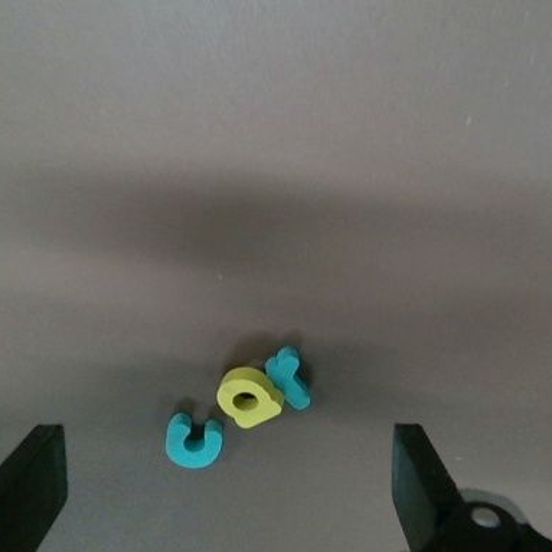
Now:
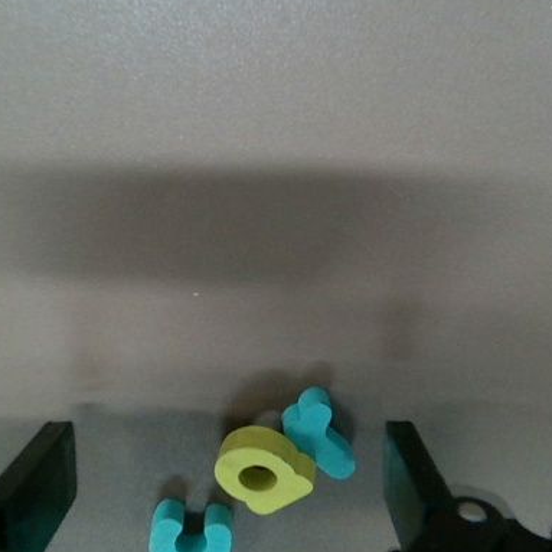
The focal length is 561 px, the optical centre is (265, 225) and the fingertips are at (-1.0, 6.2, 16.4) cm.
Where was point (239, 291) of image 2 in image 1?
[246, 277]
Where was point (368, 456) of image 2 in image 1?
[320, 397]
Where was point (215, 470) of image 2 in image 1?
[217, 393]
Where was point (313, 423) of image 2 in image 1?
[286, 369]
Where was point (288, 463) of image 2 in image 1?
[267, 392]
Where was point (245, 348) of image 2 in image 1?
[246, 315]
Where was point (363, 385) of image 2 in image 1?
[323, 348]
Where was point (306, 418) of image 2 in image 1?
[281, 365]
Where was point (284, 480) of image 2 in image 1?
[263, 403]
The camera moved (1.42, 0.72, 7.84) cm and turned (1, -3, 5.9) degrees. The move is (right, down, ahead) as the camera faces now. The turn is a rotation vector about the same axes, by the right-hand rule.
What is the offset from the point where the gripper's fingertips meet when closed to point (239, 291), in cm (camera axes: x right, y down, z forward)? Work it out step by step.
Same point in image 1: (246, 277)
Lens distortion: small
Without the rotation = (246, 277) rotated by (-1, 3, -5.9) degrees = (281, 287)
Shift in x = 281 - 239 = 42 px
Pixels from centre = 281 - 265 = 16 px
Depth = (focal length * move right - pixels from centre * move ahead) / shift = (561 * 1.42 - 16 * 7.84) / 42 = (796.62 - 125.44) / 42 = 671.18 / 42 = 16.0 cm
Right of the camera = (x - centre x) * depth / focal length = (239 - 265) * 16.0 / 561 = -0.7 cm
Down from the camera = (y - centre y) * depth / focal length = (291 - 225) * 16.0 / 561 = 1.9 cm
From the fingertips = (right, down, depth) - fingertips = (-0.7, 1.9, 16.0) - (-1.0, 6.2, 16.4) = (0.3, -4.3, -0.4) cm
Would closing now pinch that exact spot? no
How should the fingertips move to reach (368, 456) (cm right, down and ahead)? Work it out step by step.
Same point in image 1: (320, 397)
Lens distortion: small
Without the rotation = (320, 397) rotated by (-1, 3, -5.9) degrees = (368, 401)
Shift in y = 401 - 456 = -55 px
Pixels from centre = 401 - 225 = 176 px
Depth = (focal length * move down - pixels from centre * move ahead) / shift = (561 * 0.72 - 176 * 7.84) / (-55) = (403.92 - 1379.84) / (-55) = -975.92 / (-55) = 17.7 cm
Right of the camera = (x - centre x) * depth / focal length = (368 - 265) * 17.7 / 561 = 3.2 cm
Down from the camera = (y - centre y) * depth / focal length = (456 - 225) * 17.7 / 561 = 7.3 cm
From the fingertips = (right, down, depth) - fingertips = (3.2, 7.3, 17.7) - (-1.0, 6.2, 16.4) = (4.2, 1.1, 1.3) cm
Would closing now pinch that exact spot? maybe
